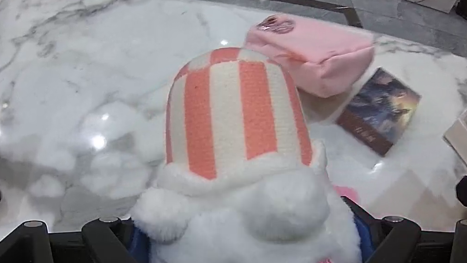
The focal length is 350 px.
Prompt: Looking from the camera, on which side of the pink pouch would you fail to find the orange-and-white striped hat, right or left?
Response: Right

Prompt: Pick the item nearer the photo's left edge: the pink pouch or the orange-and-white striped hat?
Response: The orange-and-white striped hat

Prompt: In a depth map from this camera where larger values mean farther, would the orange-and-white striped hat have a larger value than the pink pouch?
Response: No

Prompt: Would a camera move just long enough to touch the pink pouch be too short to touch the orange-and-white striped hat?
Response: No

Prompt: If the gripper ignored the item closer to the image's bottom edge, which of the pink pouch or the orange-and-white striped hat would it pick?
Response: The pink pouch

